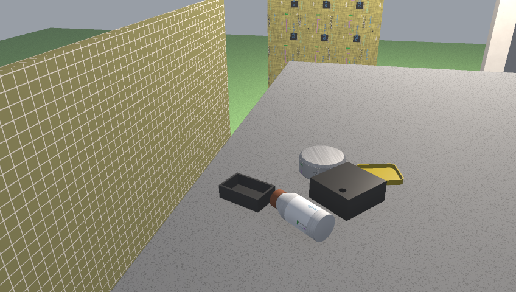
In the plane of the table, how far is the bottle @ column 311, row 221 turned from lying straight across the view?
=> Roughly 51 degrees.
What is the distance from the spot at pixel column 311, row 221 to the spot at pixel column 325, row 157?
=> Roughly 194 millimetres.
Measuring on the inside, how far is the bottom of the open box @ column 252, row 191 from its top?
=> Roughly 21 millimetres.
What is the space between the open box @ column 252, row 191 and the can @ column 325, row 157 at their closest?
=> Roughly 82 millimetres.
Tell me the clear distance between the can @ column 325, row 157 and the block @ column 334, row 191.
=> Roughly 6 millimetres.
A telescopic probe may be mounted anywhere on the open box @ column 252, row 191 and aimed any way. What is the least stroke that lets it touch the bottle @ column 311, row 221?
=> Roughly 15 millimetres.
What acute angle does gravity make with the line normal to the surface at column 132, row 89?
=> Roughly 90 degrees.
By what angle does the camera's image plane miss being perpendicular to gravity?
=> Roughly 64 degrees.
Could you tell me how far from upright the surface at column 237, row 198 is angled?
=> Roughly 0 degrees.
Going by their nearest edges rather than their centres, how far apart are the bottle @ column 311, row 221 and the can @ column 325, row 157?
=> Roughly 91 millimetres.
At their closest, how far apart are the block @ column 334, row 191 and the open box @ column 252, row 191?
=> Roughly 56 millimetres.
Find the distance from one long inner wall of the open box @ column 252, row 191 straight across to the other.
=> Roughly 43 millimetres.
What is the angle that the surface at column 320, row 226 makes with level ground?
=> Roughly 89 degrees.
